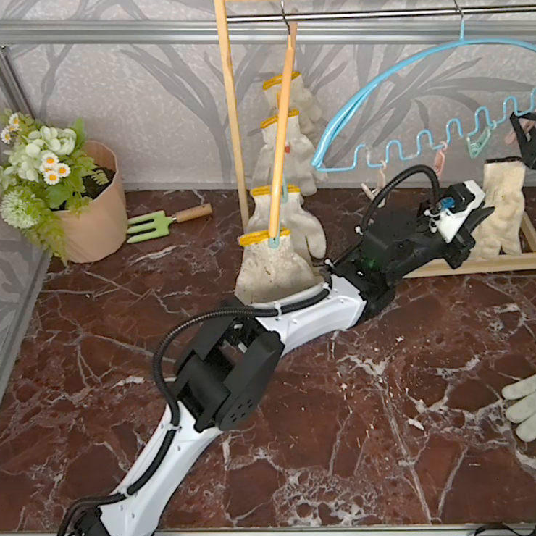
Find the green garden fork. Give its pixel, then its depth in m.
(156, 224), 1.162 m
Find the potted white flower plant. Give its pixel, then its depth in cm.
(65, 187), 88.7 cm
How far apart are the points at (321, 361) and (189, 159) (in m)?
0.553
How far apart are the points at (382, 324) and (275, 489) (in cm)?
35.0
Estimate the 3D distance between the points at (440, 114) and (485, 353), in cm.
49.6
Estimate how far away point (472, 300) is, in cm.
104.3
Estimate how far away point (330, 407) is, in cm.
90.7
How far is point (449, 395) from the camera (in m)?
0.920
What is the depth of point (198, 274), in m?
1.081
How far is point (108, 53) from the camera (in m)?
1.008
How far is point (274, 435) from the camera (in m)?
0.875
